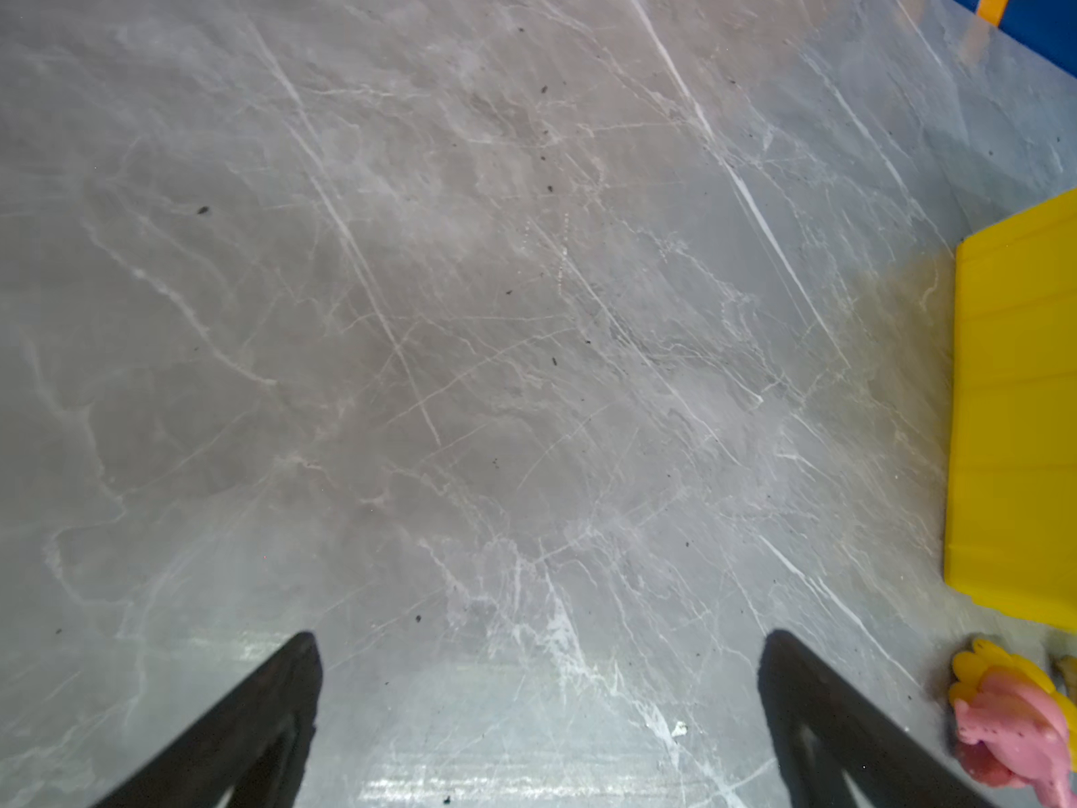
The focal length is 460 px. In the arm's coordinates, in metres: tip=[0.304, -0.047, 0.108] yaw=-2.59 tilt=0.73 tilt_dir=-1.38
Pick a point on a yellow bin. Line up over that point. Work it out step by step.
Yellow bin: at (1076, 545)
Going straight down, the gripper lands at: (470, 585)
Offset right in the image ≈ 0.269 m
Offset up in the image ≈ 0.010 m
Image right, in the arm's axes = (cos(yaw), sin(yaw)) = (cos(-2.59), sin(-2.59)) = (-0.852, -0.524)
Image up, in the arm's axes = (-sin(yaw), cos(yaw)) = (0.524, -0.852)
Move = offset right * image right + offset up * image up = 0.269 * (-0.852, -0.524) + 0.010 * (0.524, -0.852) = (-0.224, -0.149) m
Goal = tip + move = (0.304, -0.047) + (-0.224, -0.149) = (0.080, -0.196) m
Length of the move = sqrt((-0.224)^2 + (-0.149)^2) = 0.269 m
Lined up before moving (within 0.02 m)? 0.269 >= 0.02, so no
